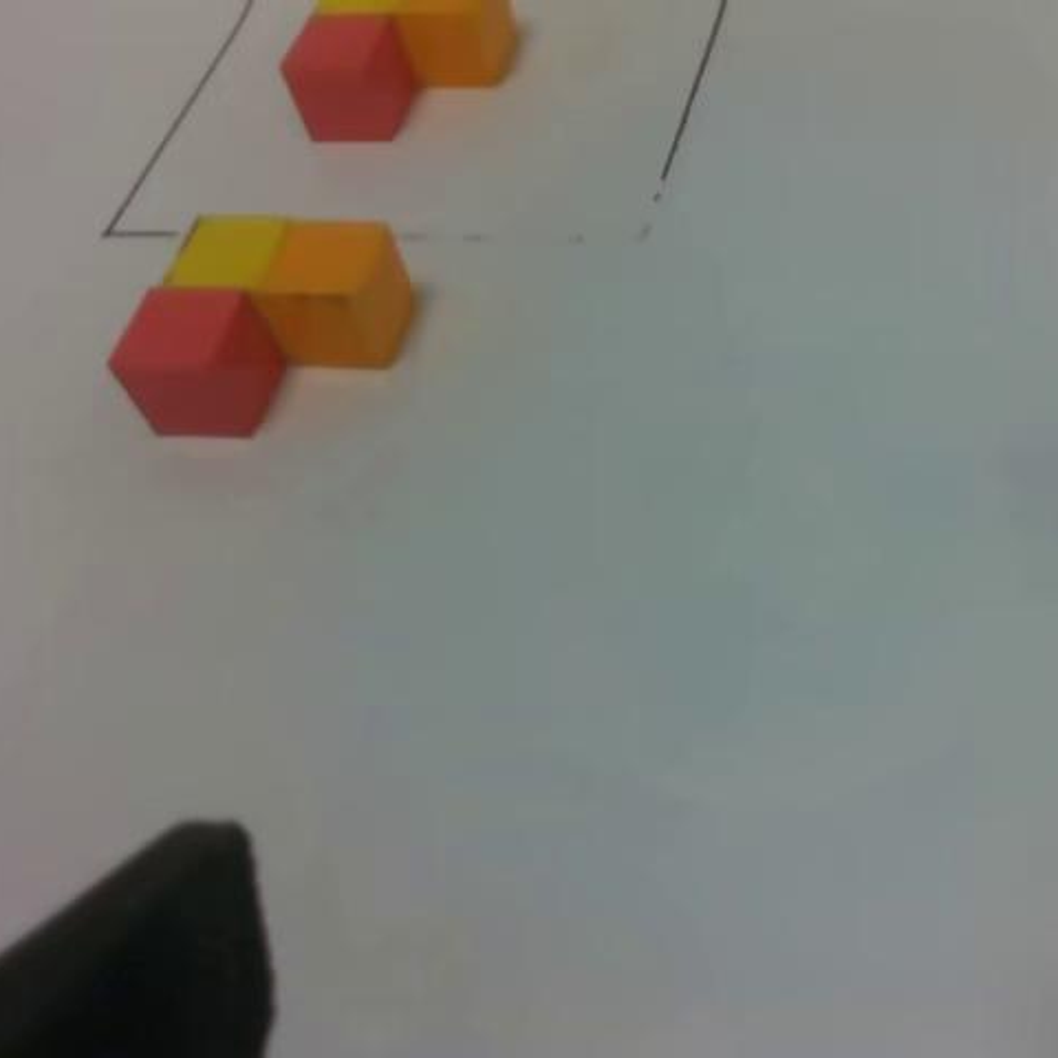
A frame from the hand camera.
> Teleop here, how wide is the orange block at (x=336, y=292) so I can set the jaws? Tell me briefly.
Roughly 5.9cm.
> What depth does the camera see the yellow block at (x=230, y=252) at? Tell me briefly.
Around 51.3cm.
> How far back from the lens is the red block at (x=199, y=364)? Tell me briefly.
Looks like 48.0cm.
